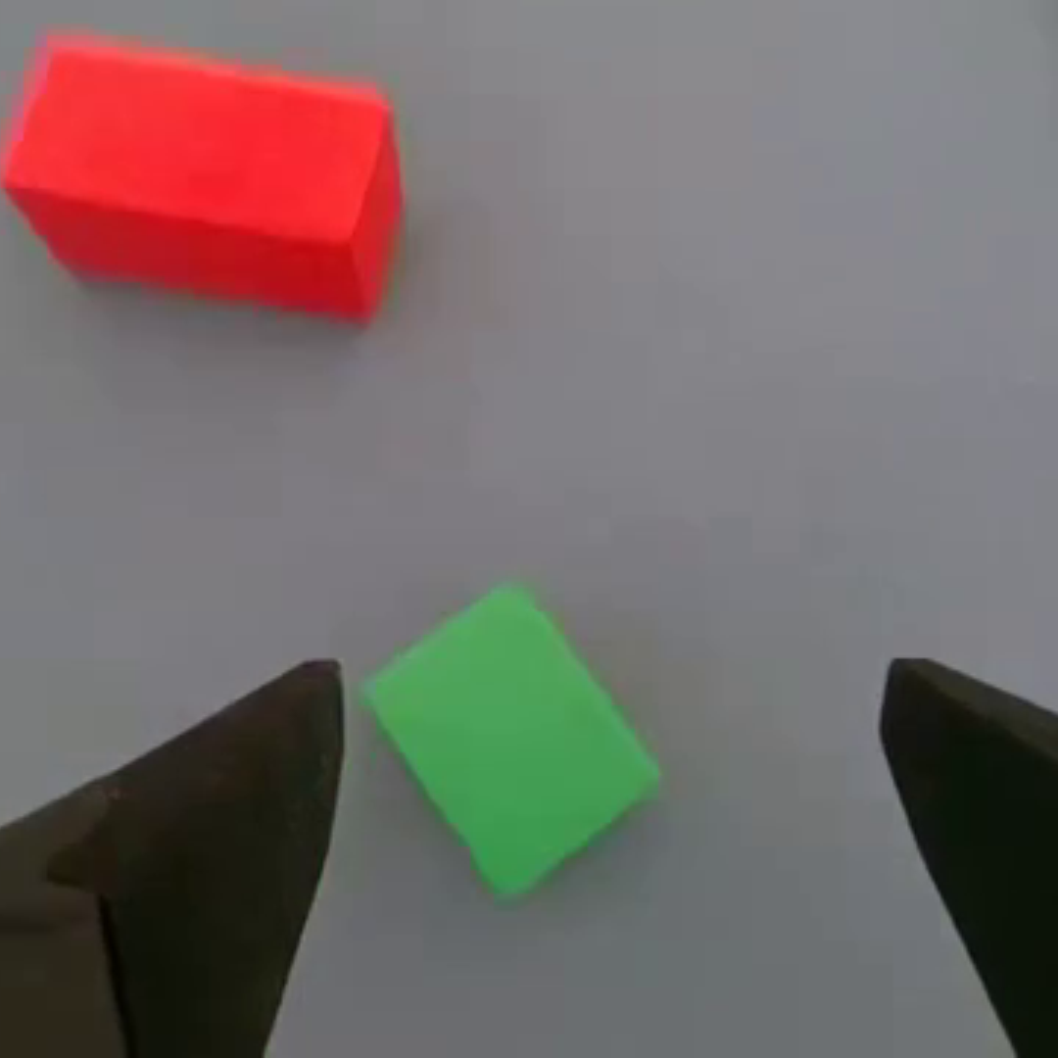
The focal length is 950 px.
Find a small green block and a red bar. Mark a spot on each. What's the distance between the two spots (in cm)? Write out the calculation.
Small green block: at (515, 733), depth ≈ 14.5 cm
Red bar: at (198, 177), depth ≈ 15.8 cm
Gap in the image plane ≈ 10.4 cm
Depth gap = 15.8 - 14.5 = 1.3 cm
Straight-line distance = √(gap in the image plane² + depth gap²) = √(10.4² + 1.3²) = 10.5 cm
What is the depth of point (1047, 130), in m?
0.20
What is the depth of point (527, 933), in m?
0.15
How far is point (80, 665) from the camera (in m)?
0.16
